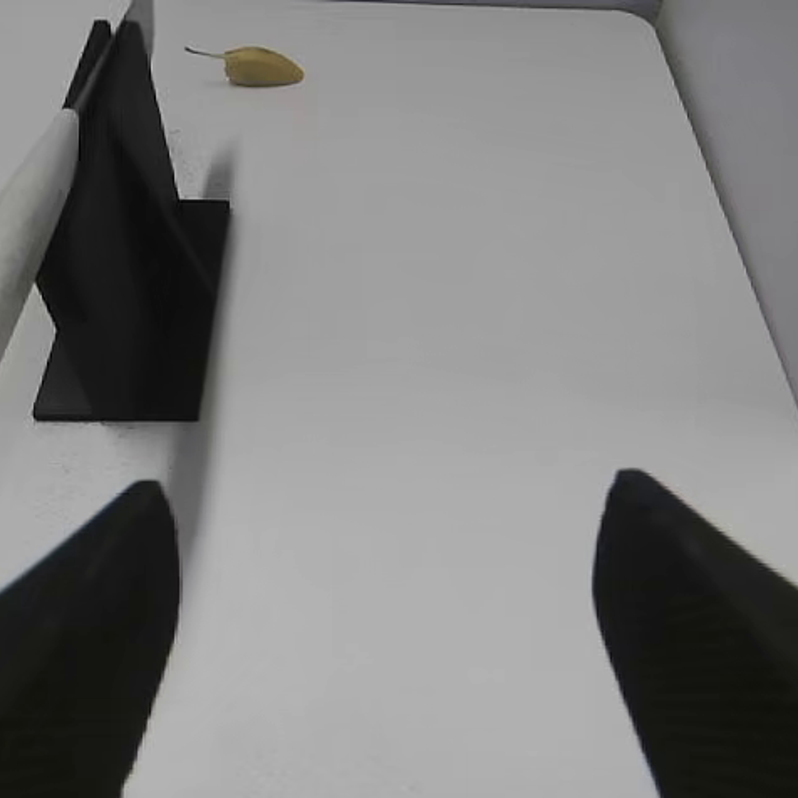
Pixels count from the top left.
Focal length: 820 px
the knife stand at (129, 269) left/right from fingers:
left: 11.9 centimeters
